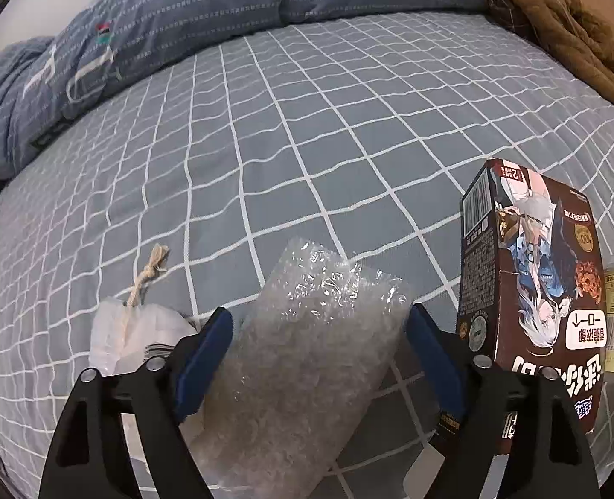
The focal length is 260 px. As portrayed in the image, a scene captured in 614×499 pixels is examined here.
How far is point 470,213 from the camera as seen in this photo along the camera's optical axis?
136 mm

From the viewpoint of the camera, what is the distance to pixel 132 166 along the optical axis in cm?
23.5

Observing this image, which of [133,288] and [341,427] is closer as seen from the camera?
[341,427]

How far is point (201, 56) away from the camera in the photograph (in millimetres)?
355

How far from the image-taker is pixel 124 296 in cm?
16.3

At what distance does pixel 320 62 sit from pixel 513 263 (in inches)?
12.93

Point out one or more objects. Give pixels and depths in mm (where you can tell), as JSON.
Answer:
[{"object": "brown snack box", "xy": [534, 289], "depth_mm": 83}, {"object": "grey checked sheet", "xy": [321, 156], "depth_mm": 194}, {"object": "white drawstring bag", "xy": [137, 336], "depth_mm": 114}, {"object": "clear bubble-wrap bag", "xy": [308, 348]}]

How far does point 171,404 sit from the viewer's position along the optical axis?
0.196 ft

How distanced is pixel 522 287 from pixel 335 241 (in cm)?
10.8

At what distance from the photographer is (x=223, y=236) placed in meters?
0.173

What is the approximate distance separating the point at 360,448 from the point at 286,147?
21.7cm

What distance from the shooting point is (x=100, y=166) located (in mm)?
257

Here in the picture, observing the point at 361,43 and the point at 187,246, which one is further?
the point at 361,43

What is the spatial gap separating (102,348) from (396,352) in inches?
6.48

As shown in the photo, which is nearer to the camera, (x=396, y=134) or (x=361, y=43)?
(x=396, y=134)

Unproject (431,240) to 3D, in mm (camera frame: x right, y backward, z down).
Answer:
(77, -150, -6)

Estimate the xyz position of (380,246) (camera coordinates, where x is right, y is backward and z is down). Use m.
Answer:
(0.044, -0.154, -0.001)

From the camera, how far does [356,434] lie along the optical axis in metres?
0.110
